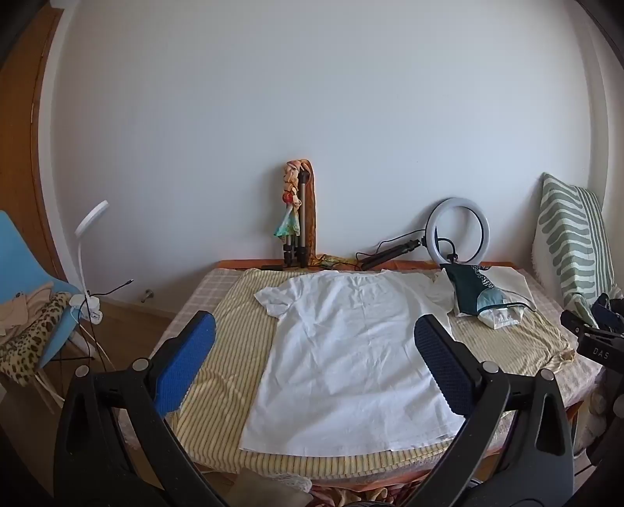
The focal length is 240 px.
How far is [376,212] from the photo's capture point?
715mm

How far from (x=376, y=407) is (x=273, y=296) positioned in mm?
368

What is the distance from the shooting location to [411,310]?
1.759 ft

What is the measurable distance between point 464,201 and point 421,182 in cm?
16.7

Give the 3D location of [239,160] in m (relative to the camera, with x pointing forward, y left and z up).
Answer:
(0.657, 0.217, 0.257)

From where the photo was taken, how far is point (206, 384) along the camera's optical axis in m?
0.35

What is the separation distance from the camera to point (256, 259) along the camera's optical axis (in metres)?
0.80

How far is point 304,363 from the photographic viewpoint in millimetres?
408

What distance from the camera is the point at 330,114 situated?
1.939 ft

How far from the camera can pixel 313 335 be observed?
470 mm

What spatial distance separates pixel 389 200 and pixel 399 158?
0.13 m

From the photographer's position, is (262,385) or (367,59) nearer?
(262,385)

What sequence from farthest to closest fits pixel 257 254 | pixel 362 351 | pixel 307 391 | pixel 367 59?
pixel 257 254 > pixel 367 59 > pixel 362 351 > pixel 307 391

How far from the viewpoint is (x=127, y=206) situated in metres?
0.73

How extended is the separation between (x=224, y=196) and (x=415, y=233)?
62.6cm

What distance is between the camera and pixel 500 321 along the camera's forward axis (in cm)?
43.8

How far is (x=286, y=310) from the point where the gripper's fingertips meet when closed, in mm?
432

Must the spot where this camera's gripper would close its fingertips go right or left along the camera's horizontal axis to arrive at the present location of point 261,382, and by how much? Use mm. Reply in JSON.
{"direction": "left", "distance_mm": 89}

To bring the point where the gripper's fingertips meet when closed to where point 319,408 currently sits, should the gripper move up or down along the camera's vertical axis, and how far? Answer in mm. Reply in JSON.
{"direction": "down", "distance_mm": 228}

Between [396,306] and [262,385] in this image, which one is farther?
[396,306]

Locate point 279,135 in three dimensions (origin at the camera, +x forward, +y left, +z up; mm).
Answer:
(623, 93, 316)

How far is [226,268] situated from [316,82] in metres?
0.64

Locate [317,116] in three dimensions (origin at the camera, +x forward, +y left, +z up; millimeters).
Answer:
(595, -14, 364)

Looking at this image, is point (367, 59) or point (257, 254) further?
point (257, 254)

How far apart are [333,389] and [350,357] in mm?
81

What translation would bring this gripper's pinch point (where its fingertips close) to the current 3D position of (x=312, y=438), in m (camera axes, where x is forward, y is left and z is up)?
(0.141, -0.001, -0.253)

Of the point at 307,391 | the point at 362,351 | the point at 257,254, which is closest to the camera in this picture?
the point at 307,391
